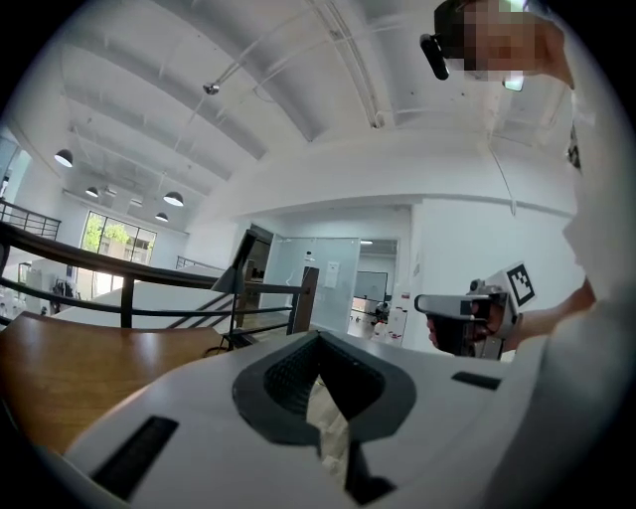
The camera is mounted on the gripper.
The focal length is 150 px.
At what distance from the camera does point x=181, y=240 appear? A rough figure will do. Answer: About 549 cm from the camera.
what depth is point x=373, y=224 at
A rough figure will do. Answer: It's 363 cm away.
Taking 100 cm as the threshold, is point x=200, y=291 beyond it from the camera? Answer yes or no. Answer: Yes
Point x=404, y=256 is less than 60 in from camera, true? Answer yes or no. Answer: No
